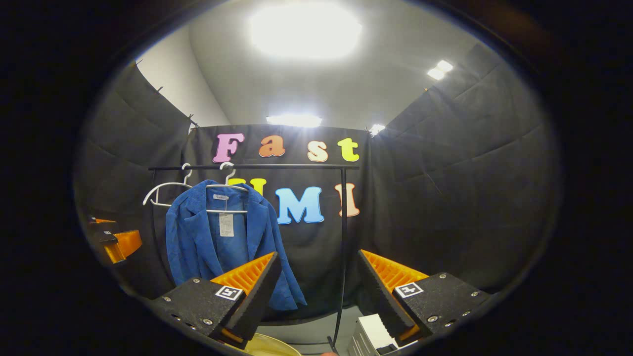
What is the distance between the camera and the surface at column 332, row 95?
(A) 2.22 metres
(B) 3.42 metres
(C) 0.93 metres
(D) 1.44 metres
-> A
between the surface at column 313, row 98 and the surface at column 329, row 172 which is further from camera
(A) the surface at column 313, row 98
(B) the surface at column 329, row 172
-> A
Say the depth of the surface at column 246, row 94.
(A) 2.88 metres
(B) 1.38 metres
(C) 4.16 metres
(D) 1.99 metres
-> D
Need depth of the surface at column 401, row 72 from the camera.
(A) 1.50 metres
(B) 2.72 metres
-> A
How far off is the surface at column 426, row 177 from whoever took this picture?
(A) 1.25 metres
(B) 0.71 metres
(C) 2.19 metres
(D) 3.84 metres
-> B
What is the depth value of the surface at column 255, row 244?
(A) 2.27 metres
(B) 0.48 metres
(C) 0.81 metres
(D) 1.35 metres
-> B
